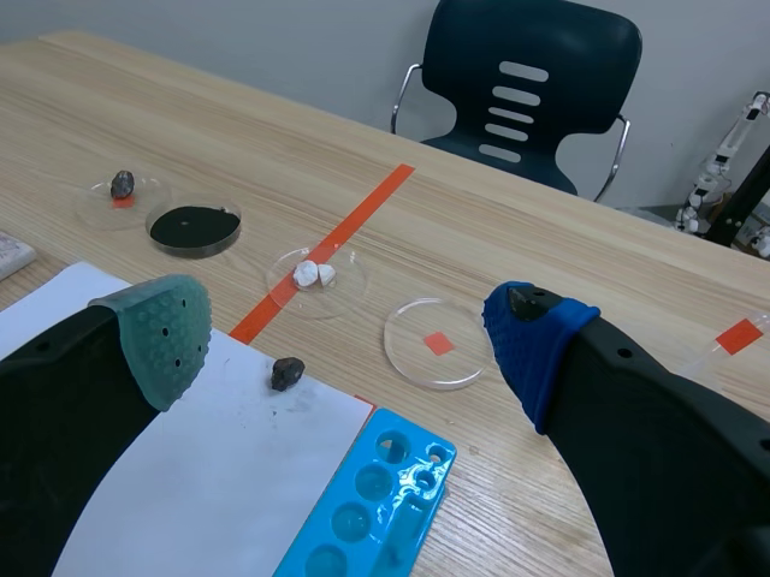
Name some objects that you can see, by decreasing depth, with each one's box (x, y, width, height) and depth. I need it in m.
1. dark green chair: [391, 0, 250, 201], 1.051 m
2. black rock: [111, 171, 24, 29], 0.476 m
3. clear petri dish: [75, 173, 96, 58], 0.473 m
4. petri dish with black powder: [146, 197, 96, 61], 0.464 m
5. clear petri dish: [266, 246, 102, 73], 0.433 m
6. white stone: [318, 264, 18, 23], 0.426 m
7. white stone: [294, 261, 25, 27], 0.421 m
8. clear petri dish: [384, 298, 108, 93], 0.397 m
9. black rock: [271, 357, 33, 35], 0.340 m
10. white paper sheet: [0, 263, 371, 314], 0.299 m
11. blue plastic tray: [274, 409, 182, 168], 0.224 m

